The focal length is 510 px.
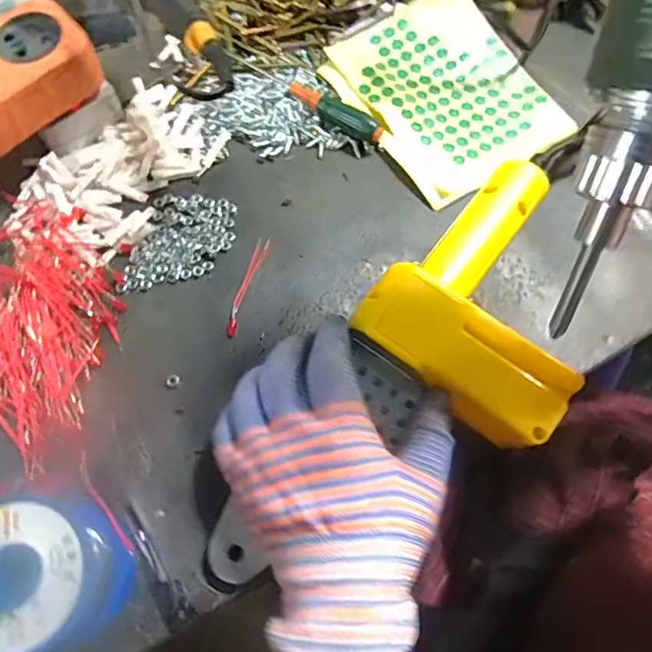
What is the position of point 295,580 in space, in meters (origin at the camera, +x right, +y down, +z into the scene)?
(-0.014, 0.112, 0.221)

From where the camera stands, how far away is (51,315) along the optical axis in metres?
0.303

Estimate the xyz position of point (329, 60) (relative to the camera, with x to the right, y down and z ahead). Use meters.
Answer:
(0.001, -0.198, 0.393)

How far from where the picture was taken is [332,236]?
35.1cm

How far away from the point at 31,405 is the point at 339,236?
0.720 ft

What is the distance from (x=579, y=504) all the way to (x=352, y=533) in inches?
7.00

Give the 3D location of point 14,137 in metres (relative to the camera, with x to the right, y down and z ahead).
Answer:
(-0.191, -0.115, 0.306)

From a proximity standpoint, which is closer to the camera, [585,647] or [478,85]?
[585,647]

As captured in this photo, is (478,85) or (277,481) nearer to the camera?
(277,481)

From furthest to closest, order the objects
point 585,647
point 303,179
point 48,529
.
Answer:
point 303,179 → point 585,647 → point 48,529

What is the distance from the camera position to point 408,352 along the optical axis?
26.4 centimetres

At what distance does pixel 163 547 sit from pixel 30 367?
13.2cm

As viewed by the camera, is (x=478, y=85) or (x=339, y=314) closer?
(x=339, y=314)

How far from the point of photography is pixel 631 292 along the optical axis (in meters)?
0.345

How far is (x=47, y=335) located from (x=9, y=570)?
14.0 centimetres

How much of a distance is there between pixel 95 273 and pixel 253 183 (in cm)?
12.3

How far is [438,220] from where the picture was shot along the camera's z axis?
1.166 ft

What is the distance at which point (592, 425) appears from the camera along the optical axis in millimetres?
356

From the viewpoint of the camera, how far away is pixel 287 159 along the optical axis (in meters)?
0.369

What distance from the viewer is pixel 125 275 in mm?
323

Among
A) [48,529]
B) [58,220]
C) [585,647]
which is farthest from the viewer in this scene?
[58,220]

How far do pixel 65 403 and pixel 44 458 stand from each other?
0.033m

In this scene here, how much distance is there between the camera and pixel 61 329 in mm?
302
